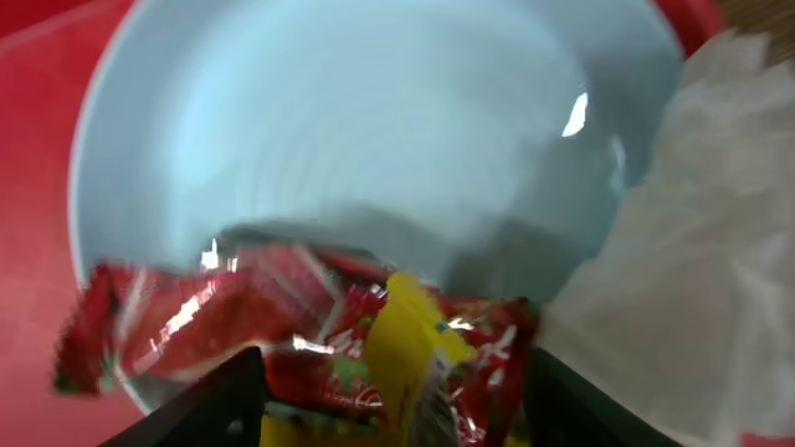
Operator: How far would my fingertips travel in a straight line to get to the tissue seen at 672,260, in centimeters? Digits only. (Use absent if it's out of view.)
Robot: 7.1
